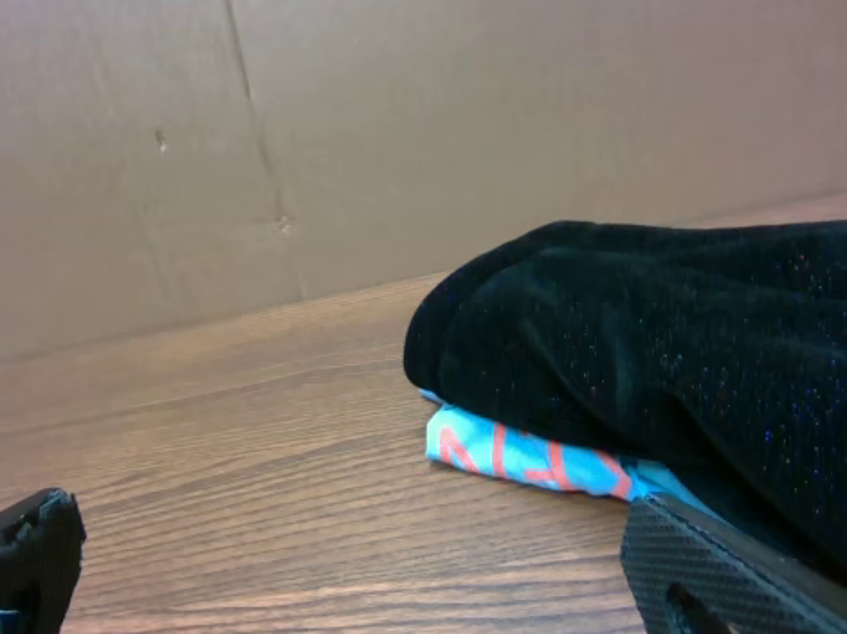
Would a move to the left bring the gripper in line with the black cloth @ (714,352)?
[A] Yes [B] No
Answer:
[B]
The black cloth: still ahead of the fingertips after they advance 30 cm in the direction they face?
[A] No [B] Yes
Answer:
[A]
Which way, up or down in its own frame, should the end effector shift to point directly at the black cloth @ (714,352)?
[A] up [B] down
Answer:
[B]
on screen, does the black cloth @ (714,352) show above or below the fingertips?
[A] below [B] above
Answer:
[B]
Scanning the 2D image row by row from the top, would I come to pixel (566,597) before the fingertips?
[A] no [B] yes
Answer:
[A]
